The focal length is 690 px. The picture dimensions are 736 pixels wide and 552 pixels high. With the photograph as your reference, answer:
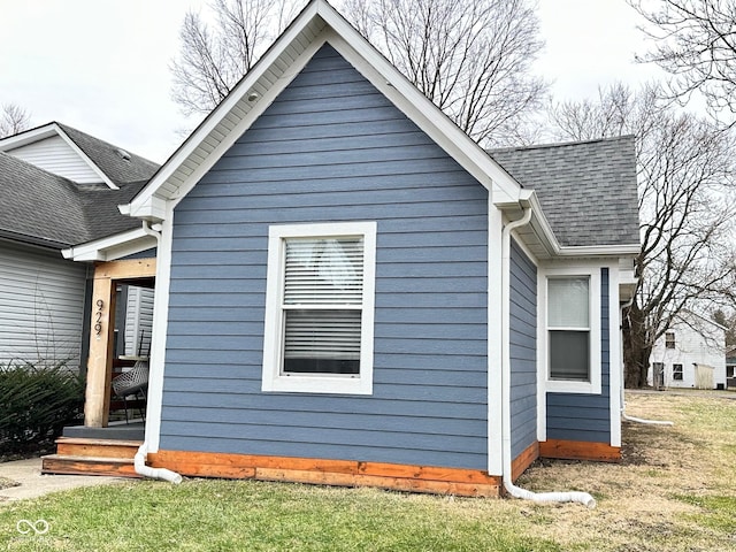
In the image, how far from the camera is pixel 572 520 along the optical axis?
5.47m

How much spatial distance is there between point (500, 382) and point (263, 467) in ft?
8.17

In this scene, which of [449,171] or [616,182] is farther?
[616,182]

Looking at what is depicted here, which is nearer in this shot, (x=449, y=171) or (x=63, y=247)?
(x=449, y=171)

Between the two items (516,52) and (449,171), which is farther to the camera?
(516,52)

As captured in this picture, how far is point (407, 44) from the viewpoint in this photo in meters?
23.1

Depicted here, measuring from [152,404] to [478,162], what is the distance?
415cm

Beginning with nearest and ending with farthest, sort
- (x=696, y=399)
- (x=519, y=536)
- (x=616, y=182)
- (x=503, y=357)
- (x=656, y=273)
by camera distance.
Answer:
(x=519, y=536) < (x=503, y=357) < (x=616, y=182) < (x=696, y=399) < (x=656, y=273)

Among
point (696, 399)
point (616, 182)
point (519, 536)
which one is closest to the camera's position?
point (519, 536)

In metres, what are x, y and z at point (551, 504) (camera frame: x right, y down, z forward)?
(1.59, 1.98, 6.00)

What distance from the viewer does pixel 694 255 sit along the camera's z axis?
28.7m

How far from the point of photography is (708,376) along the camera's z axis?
132ft

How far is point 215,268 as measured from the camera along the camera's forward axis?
287 inches

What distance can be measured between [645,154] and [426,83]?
10303 mm

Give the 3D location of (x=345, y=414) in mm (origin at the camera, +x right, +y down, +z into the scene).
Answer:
(-216, 1337, 6676)

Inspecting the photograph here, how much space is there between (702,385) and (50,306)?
3872 cm

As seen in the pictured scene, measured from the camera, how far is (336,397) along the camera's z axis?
6.71 metres

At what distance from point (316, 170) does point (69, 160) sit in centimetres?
1025

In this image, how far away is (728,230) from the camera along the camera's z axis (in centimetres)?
2809

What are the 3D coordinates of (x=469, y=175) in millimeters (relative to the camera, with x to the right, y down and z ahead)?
(972, -961, 6609)

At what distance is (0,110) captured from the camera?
31.5 m

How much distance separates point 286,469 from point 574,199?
5.45m

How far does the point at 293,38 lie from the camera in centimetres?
696
